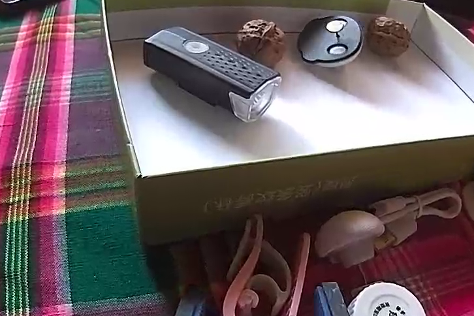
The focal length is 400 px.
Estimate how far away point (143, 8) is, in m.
0.207
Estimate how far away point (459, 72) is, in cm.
26.5
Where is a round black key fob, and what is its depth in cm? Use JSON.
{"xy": [327, 42], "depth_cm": 23.2}
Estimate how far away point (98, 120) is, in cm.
17.4
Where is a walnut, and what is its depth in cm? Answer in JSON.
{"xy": [258, 39], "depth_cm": 20.7}
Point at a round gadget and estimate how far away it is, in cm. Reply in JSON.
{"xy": [385, 307], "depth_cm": 12.1}
